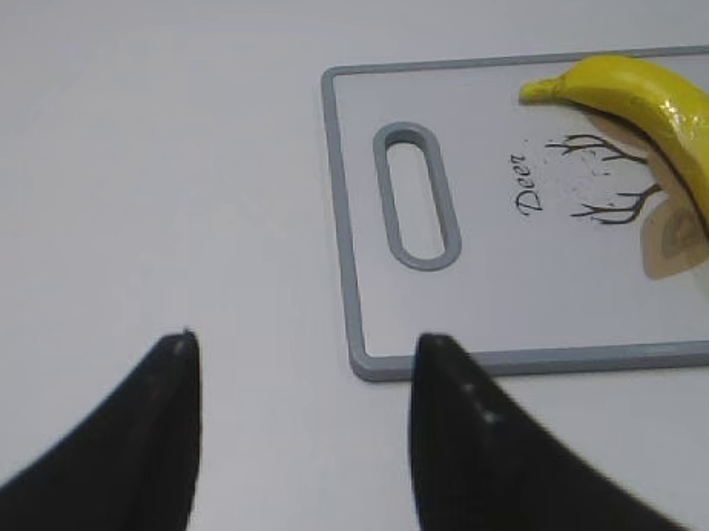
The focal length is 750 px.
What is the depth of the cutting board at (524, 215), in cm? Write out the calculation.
Physical span ≈ 20.0 cm
Edge pixels: (336, 226), (693, 206)
Span in pixels = √((693 − 336)² + (226 − 206)²) = 358 px
Distance = focal length × physical span ÷ span in pixels = 750 × 20.0 ÷ 358 = 41.9 cm
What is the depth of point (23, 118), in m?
0.512
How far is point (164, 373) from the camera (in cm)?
10.1
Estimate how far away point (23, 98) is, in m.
0.525
